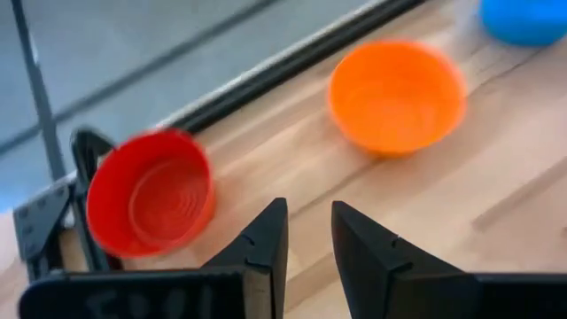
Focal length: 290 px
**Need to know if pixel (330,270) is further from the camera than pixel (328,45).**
no

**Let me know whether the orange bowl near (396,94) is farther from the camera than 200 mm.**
yes

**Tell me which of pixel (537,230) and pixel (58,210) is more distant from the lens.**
pixel (58,210)

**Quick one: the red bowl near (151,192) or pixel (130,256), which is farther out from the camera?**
the red bowl near (151,192)

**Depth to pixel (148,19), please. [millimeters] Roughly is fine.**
1676 mm

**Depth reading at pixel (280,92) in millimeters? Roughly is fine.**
333 mm

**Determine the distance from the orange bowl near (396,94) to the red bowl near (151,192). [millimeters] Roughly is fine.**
280 mm

